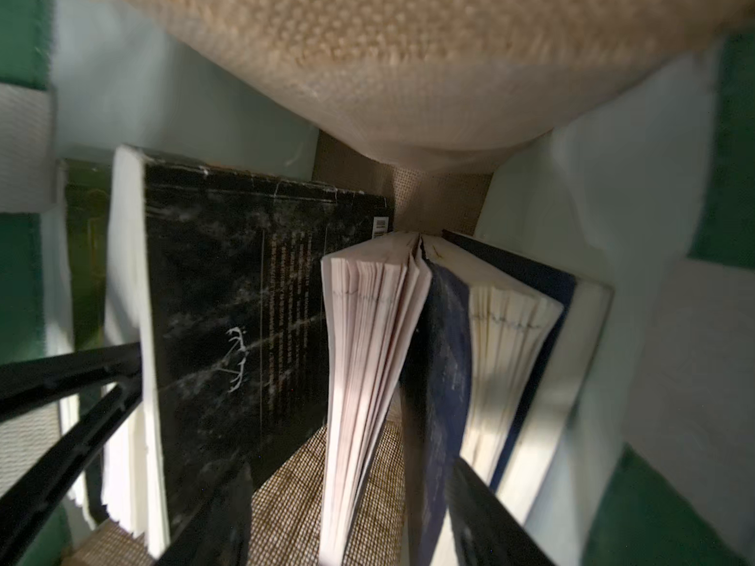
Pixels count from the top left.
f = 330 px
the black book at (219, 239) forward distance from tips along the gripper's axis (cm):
5
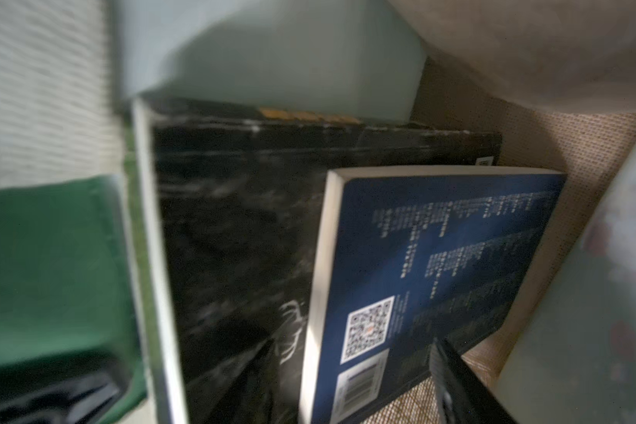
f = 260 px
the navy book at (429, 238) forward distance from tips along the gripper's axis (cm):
3
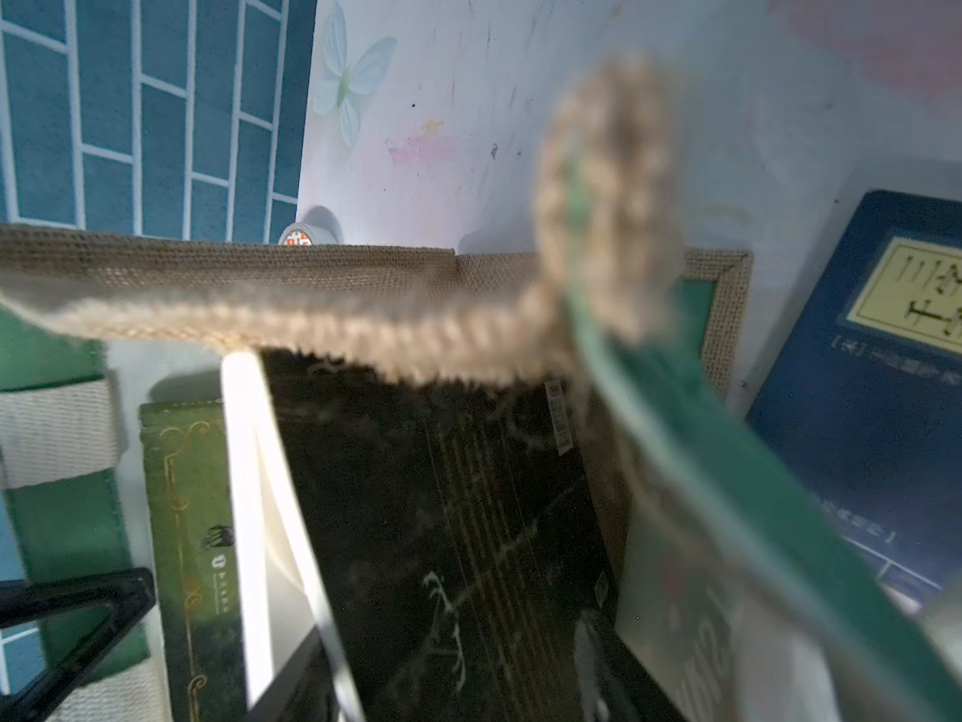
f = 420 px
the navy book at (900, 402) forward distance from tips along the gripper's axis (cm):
8
